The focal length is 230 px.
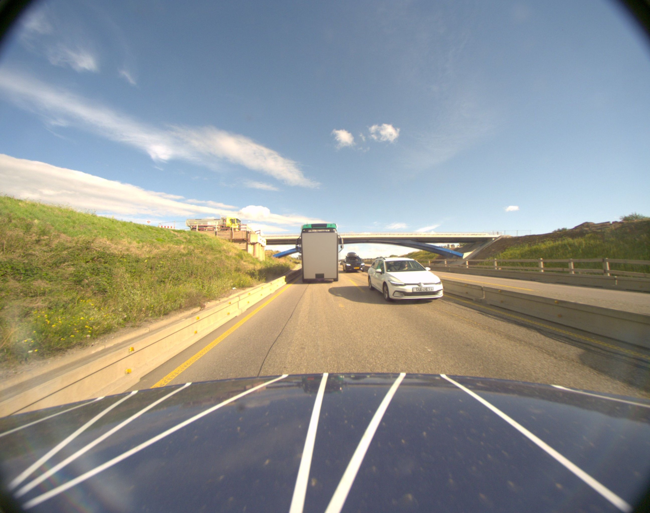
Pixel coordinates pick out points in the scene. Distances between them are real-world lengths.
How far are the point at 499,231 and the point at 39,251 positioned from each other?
86616mm

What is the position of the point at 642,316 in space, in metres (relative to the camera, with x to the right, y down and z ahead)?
(7.68, 1.39, 5.55)

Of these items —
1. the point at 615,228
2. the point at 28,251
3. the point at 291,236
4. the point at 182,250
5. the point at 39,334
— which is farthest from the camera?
the point at 291,236

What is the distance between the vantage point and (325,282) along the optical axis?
15875 millimetres

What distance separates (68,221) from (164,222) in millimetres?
24540

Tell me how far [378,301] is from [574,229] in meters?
63.9

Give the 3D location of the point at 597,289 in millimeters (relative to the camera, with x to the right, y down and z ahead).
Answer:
(11662, 1328, 9811)

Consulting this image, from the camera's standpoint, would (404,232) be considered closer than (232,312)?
No

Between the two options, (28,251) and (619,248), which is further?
(619,248)

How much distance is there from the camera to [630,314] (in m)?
5.67

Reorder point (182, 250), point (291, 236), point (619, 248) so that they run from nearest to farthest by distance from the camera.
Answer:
point (182, 250) → point (619, 248) → point (291, 236)

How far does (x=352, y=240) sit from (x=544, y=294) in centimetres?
5941

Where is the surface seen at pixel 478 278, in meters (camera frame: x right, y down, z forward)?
(10.47, 1.33, 15.70)

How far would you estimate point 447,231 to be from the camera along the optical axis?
220ft

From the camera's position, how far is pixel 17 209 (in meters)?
13.1

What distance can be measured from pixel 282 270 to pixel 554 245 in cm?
5450

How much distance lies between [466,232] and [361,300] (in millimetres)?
71386

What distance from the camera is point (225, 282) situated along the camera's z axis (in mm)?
11174

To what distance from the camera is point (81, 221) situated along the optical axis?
53.0 feet

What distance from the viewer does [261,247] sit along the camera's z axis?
3920cm

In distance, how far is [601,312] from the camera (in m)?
6.00

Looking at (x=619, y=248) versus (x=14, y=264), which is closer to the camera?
(x=14, y=264)

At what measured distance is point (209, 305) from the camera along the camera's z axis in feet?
26.8
